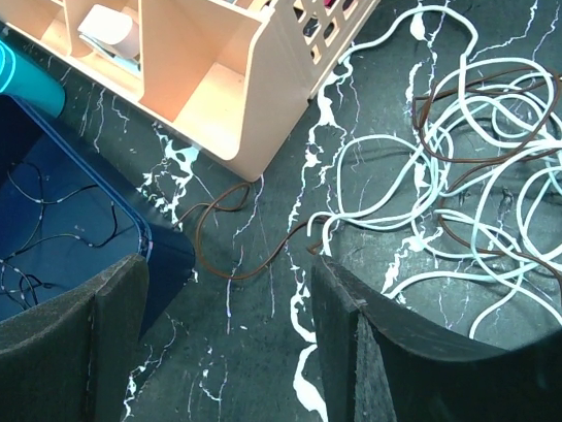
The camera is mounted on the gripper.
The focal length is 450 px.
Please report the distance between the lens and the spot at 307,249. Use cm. That's 27.0cm.
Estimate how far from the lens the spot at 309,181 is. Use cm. Maybe 28.0cm.
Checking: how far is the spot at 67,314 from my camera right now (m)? Looks like 0.088m.
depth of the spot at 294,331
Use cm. Its depth is about 26.0cm.
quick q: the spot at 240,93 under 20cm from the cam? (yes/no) No.
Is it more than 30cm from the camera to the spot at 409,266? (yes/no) No.
